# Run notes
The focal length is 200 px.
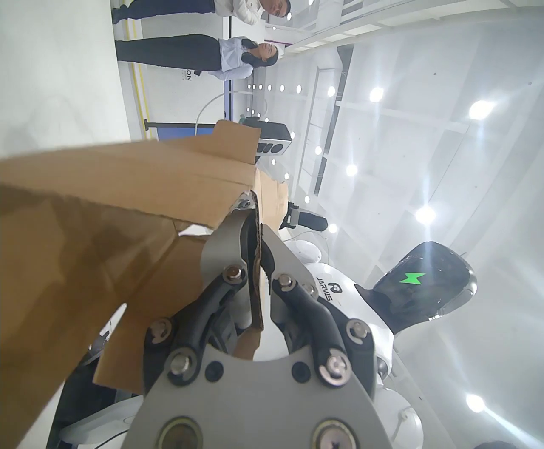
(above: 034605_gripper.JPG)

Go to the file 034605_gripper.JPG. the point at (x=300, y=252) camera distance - 65.5 cm
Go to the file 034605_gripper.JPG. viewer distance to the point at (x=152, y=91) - 235.6 cm
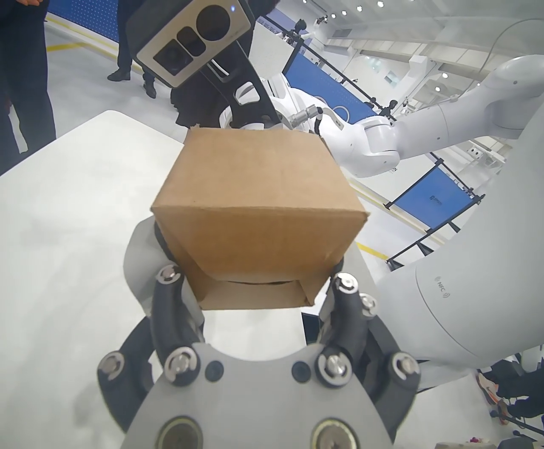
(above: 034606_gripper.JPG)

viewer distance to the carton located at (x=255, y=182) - 7.8 cm
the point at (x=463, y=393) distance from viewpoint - 163.8 cm
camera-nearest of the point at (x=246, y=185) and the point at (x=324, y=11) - the point at (x=246, y=185)
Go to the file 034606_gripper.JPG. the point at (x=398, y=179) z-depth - 337.9 cm
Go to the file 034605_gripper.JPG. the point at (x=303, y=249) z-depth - 66.5 cm
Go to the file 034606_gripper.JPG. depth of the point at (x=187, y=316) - 7.5 cm
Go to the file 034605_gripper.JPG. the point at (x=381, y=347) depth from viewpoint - 43.3 cm
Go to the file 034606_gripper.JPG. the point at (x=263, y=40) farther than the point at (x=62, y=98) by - 77.8 cm
